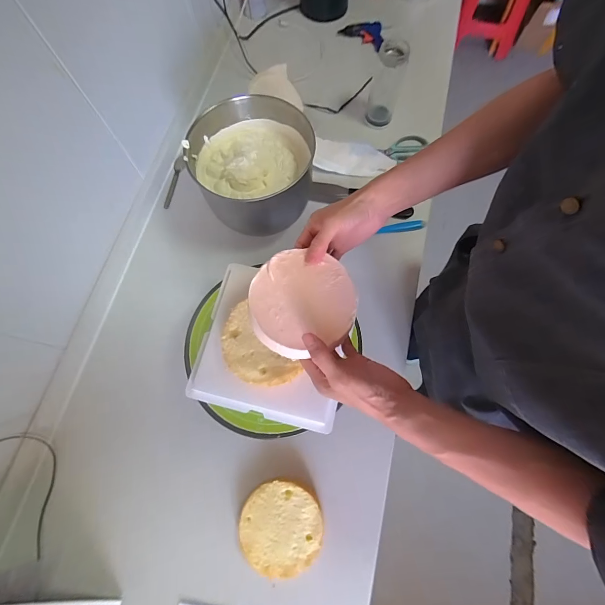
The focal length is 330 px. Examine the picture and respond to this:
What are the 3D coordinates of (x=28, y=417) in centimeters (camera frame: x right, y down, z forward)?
(-47.8, 20.0, 58.2)

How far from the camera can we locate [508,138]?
0.392m

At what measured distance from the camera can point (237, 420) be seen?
0.524 m

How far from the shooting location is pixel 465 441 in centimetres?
34.5

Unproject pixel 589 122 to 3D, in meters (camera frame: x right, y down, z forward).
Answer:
(0.202, -0.126, 0.235)

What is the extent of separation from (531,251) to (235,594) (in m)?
0.758

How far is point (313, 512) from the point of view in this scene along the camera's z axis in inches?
22.47

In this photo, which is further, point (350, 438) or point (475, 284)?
point (350, 438)

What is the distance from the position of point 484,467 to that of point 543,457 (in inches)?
2.10

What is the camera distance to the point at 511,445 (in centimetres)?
33.4

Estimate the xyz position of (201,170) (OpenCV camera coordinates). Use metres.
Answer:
(-0.193, -0.252, 0.638)

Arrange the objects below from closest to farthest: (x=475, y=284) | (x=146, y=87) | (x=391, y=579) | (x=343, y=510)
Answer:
(x=475, y=284)
(x=343, y=510)
(x=146, y=87)
(x=391, y=579)

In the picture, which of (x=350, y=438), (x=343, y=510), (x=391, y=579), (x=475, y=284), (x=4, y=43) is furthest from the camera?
(x=391, y=579)

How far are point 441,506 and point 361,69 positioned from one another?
1605 mm

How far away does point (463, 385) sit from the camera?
0.462 meters

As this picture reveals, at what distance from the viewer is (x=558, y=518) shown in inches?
11.57

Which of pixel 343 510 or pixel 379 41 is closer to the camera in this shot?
pixel 343 510

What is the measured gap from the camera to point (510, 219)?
12.53 inches

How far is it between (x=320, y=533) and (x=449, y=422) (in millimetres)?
354

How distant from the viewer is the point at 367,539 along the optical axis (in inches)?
28.78

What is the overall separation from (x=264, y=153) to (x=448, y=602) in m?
1.617

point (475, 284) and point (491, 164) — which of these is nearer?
point (475, 284)

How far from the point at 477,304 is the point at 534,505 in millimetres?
194
